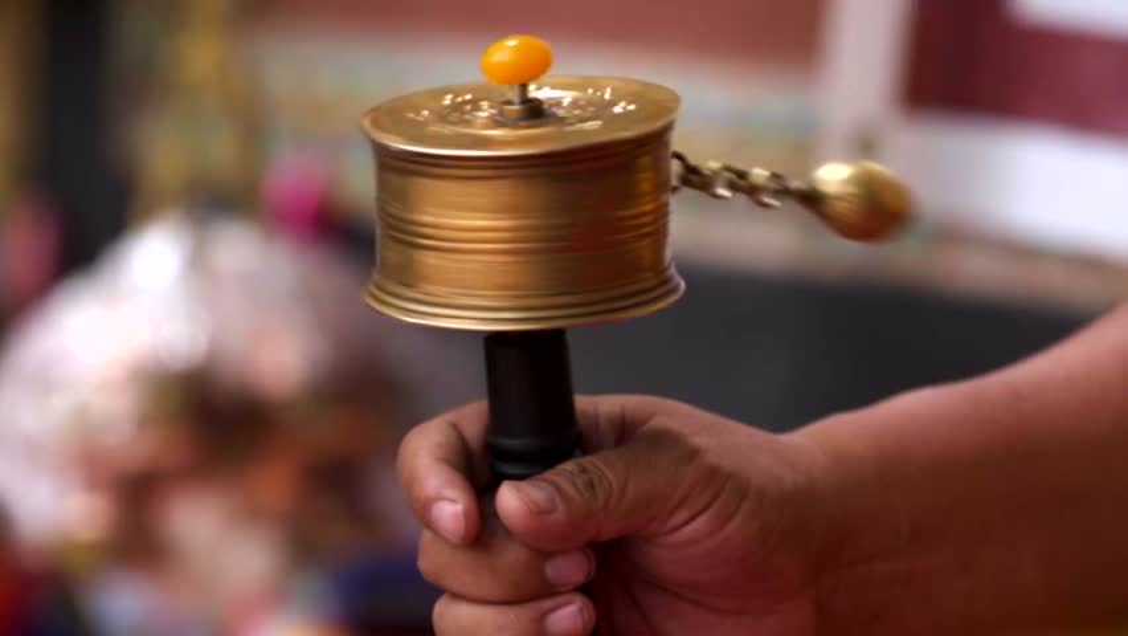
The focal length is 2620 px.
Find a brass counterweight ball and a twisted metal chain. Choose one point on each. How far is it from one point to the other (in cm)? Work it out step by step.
Brass counterweight ball: at (859, 200), depth ≈ 64.3 cm
Twisted metal chain: at (736, 182), depth ≈ 64.9 cm
Gap across the image ≈ 3.0 cm
Depth gap = 64.9 - 64.3 = 0.6 cm
Distance = √(gap across the image² + depth gap²) = √(3.0² + 0.6²) = 3.1 cm
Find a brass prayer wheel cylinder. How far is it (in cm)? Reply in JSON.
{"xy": [523, 206], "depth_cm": 60.2}
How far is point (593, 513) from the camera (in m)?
0.653
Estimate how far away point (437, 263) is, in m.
0.614
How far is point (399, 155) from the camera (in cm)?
60.8
